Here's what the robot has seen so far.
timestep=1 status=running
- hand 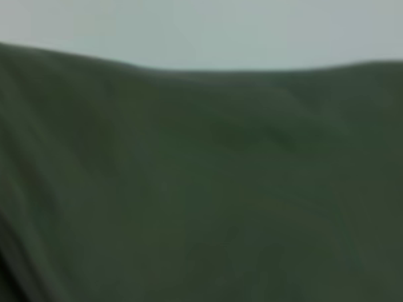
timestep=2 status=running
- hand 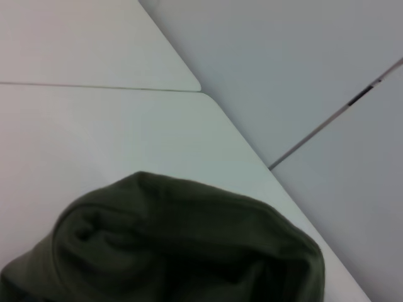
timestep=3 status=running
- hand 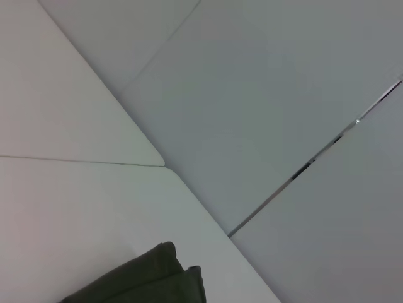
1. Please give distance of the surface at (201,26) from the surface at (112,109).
24.1 cm
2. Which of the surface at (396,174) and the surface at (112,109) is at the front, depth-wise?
The surface at (396,174)
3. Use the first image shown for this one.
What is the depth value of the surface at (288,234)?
35.8 cm
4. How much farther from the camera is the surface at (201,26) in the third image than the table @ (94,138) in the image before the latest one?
35.8 cm
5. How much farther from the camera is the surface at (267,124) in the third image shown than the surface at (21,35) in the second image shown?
26.3 cm
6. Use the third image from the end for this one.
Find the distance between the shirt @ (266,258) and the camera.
33.6 cm
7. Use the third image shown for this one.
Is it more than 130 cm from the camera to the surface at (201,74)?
No
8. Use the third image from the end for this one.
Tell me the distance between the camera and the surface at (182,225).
31.6 cm
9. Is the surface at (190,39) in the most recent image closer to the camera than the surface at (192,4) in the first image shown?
No
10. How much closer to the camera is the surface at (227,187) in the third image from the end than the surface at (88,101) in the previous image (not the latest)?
8.7 cm
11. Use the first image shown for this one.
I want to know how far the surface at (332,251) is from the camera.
37.0 cm
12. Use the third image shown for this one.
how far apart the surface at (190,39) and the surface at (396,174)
44.8 cm
